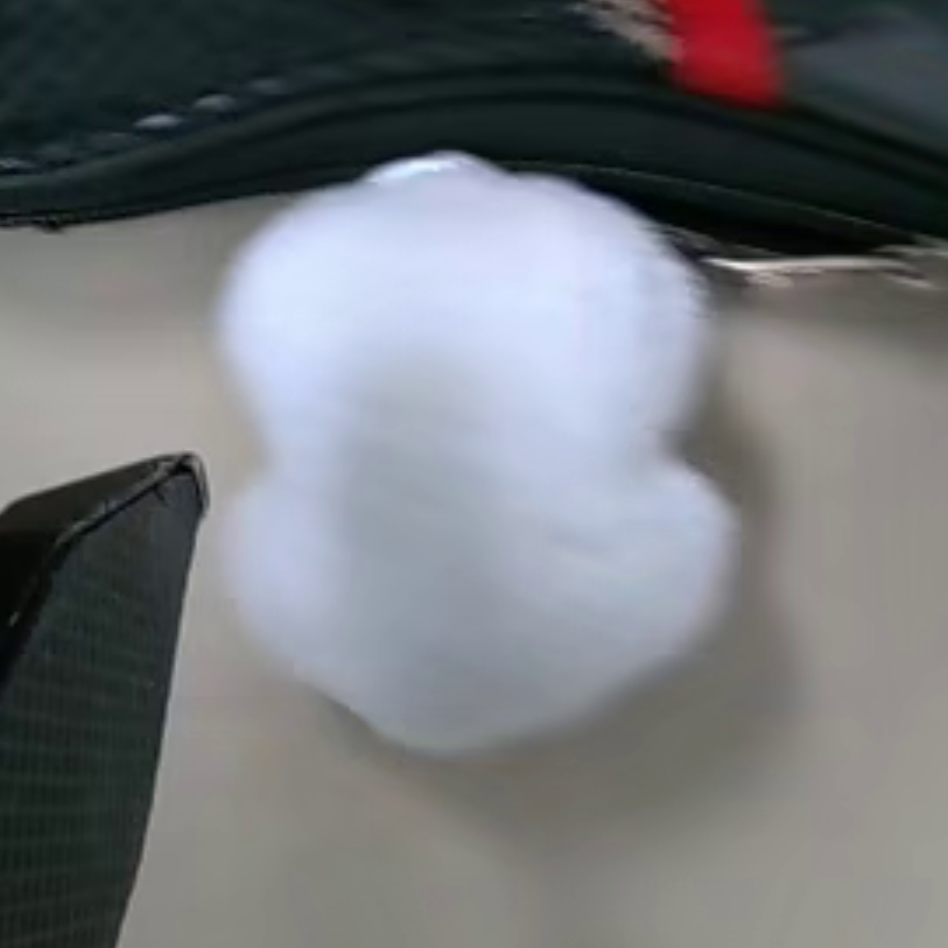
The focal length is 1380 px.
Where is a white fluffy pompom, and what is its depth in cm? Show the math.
Position in the image: (484, 547)
Edges: (433, 159), (506, 742)
Span in the image = sqrt((506 - 433)^2 + (742 - 159)^2) = 588 px
Real span ≈ 7.2 cm
Distance from the camera = focal length * real span / span in the image = 1380 * 7.2 / 588 = 16.9 cm
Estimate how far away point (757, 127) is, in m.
0.17
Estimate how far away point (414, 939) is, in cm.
16.5
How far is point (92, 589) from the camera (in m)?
0.08
